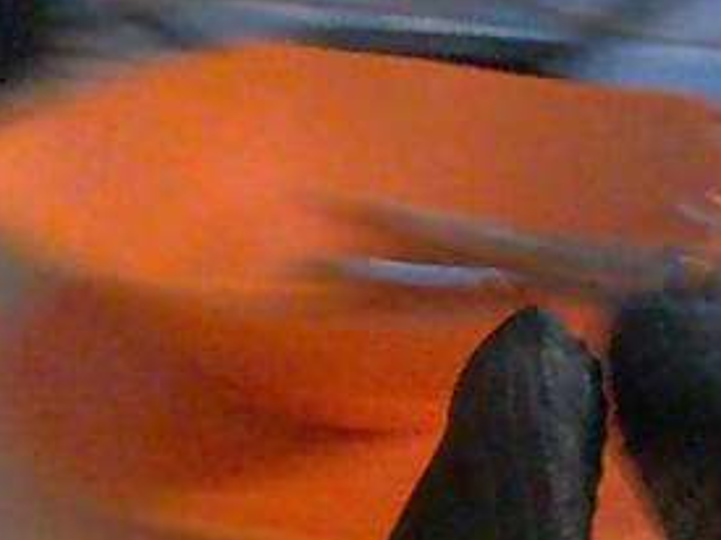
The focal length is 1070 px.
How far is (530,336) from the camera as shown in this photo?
0.092 metres

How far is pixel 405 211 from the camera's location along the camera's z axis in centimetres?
31.1

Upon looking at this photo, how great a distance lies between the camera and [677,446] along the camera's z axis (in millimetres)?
81

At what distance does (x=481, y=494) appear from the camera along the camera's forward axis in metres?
0.072

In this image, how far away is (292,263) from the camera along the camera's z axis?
301 mm

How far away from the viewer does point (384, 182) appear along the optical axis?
316 mm

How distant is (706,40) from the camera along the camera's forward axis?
19.37 inches

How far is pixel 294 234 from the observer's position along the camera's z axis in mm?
306

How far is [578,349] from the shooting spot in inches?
3.67
